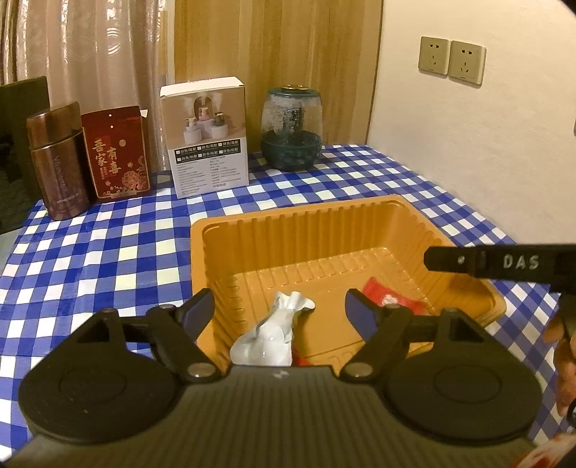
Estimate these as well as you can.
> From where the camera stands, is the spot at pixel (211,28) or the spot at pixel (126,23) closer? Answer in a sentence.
Of the spot at pixel (211,28) and the spot at pixel (126,23), the one in front from the camera's view is the spot at pixel (211,28).
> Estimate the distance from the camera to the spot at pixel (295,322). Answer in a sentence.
From where the picture was taken, the spot at pixel (295,322) is about 0.240 m away.
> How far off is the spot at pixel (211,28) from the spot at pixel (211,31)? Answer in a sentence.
Going straight from the spot at pixel (211,31) to the spot at pixel (211,28) covers 0.006 m.
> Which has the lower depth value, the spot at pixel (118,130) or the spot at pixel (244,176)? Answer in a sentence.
Between the spot at pixel (118,130) and the spot at pixel (244,176), the one more in the foreground is the spot at pixel (118,130).
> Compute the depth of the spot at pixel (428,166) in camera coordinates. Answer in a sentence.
By my estimate, the spot at pixel (428,166) is 0.547 m from the camera.
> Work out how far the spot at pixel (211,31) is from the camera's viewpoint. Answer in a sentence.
The estimated depth of the spot at pixel (211,31) from the camera is 0.407 m.
